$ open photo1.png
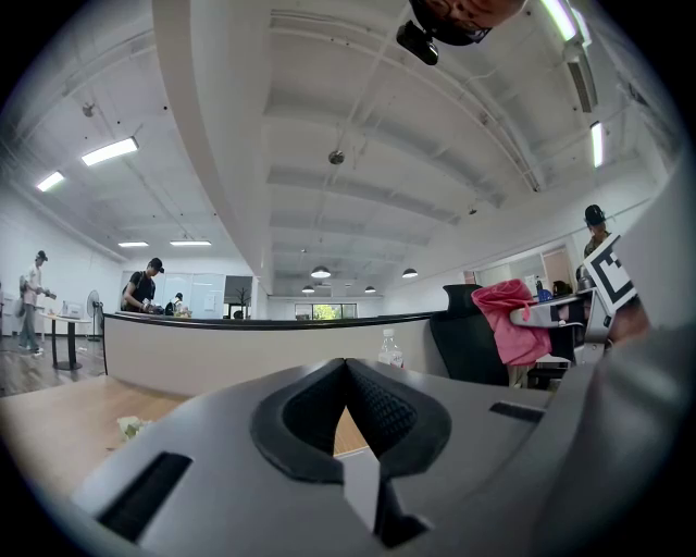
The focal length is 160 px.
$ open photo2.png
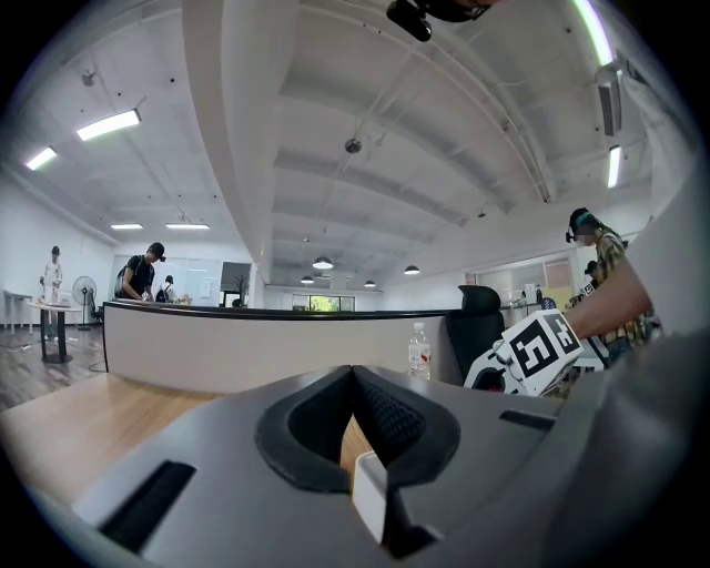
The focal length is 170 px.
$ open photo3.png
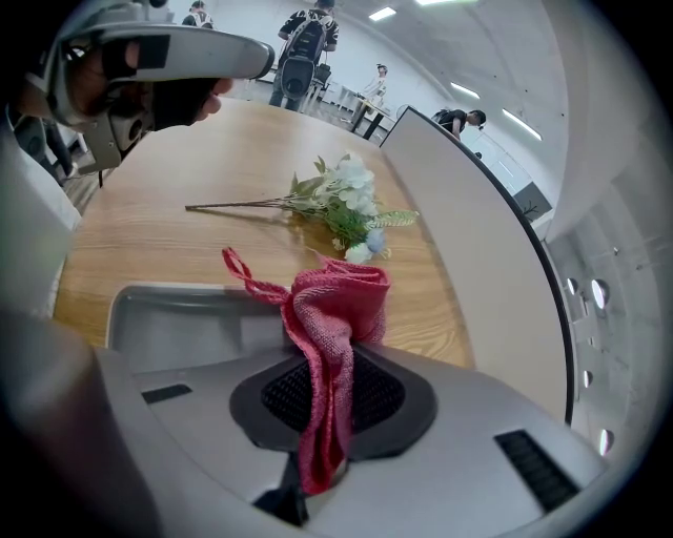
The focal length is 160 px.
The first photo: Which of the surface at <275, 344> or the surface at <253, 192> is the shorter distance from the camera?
surface at <275, 344>
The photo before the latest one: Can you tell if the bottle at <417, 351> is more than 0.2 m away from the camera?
Yes.
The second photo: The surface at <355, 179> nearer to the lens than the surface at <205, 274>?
Yes.
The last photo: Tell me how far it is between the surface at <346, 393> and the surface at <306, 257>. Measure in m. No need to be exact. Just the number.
0.2
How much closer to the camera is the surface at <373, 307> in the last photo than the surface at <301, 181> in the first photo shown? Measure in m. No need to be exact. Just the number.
2.8
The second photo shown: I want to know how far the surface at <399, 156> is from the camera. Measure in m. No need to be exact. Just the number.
2.4
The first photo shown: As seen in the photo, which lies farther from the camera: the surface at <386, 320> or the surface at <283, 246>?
surface at <283, 246>
